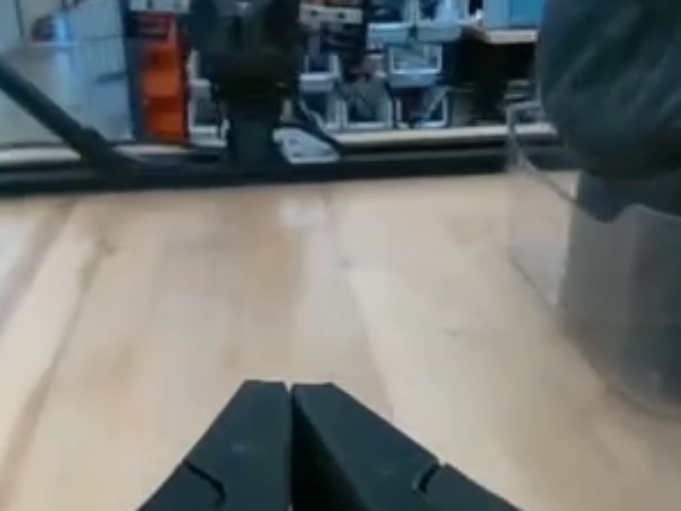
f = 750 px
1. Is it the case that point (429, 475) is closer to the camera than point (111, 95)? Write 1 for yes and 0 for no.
1
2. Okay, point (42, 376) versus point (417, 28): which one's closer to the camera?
Point (42, 376) is closer to the camera.
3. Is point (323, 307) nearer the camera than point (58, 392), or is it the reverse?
Point (58, 392), it seems.
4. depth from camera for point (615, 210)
Estimated at 43.3 cm.
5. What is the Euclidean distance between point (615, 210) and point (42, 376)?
roughly 33.5 cm
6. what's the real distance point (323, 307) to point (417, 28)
About 240.4 cm apart.
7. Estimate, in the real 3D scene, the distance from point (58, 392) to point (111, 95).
Approximately 283.6 cm.
